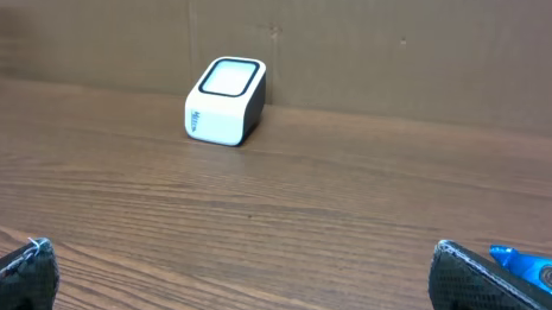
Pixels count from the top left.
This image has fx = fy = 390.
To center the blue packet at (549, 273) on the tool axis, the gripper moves 21.8 cm to the right and 14.1 cm down.
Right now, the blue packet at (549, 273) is 29.0 cm from the gripper tips.
